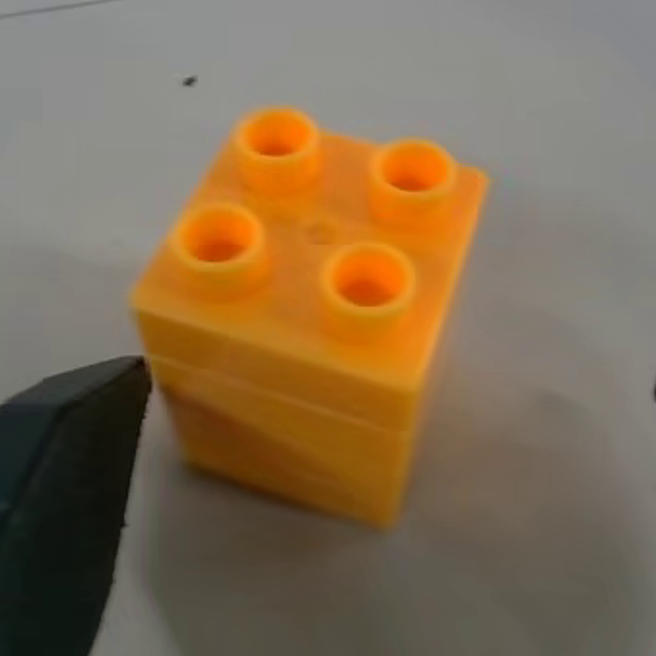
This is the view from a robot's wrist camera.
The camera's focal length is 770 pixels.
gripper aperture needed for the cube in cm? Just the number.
3.4

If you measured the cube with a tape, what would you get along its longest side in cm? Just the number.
4.9

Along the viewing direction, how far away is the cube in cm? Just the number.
8.5

